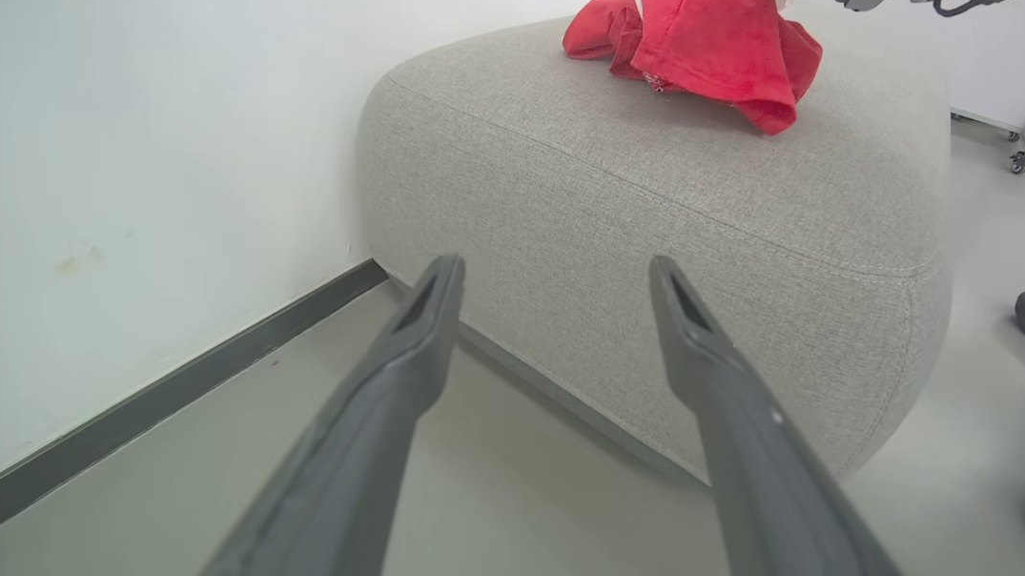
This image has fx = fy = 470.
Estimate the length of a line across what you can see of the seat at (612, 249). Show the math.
True size ≈ 54.6 cm
Opposite edges: (367, 250), (946, 248)
Size in pixels = √((946 − 367)² + (250 − 248)²) = 579 px
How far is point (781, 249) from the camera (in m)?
0.31
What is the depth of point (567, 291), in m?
0.39
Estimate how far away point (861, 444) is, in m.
0.33
